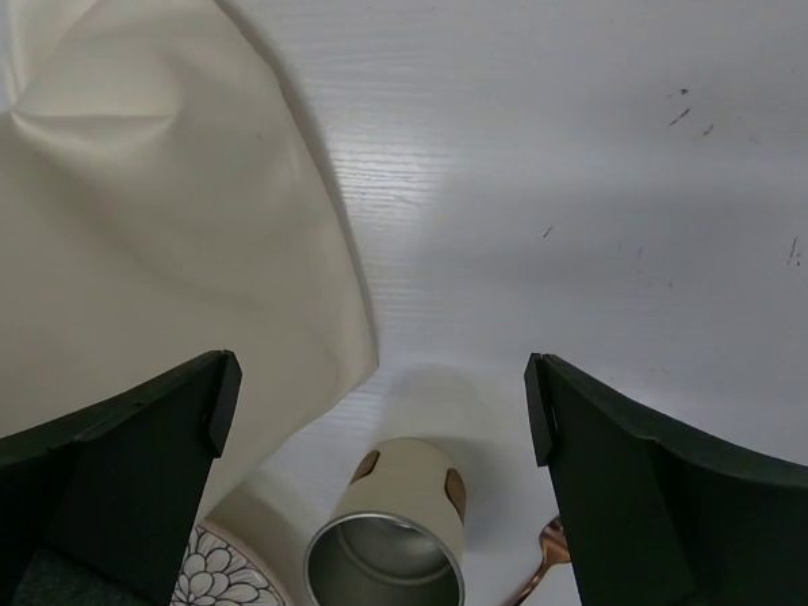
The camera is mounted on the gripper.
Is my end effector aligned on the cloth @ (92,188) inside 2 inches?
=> No.
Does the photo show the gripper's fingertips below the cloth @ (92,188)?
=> Yes.
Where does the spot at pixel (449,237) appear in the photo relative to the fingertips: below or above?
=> Above.
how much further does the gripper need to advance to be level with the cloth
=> 3.8 inches.
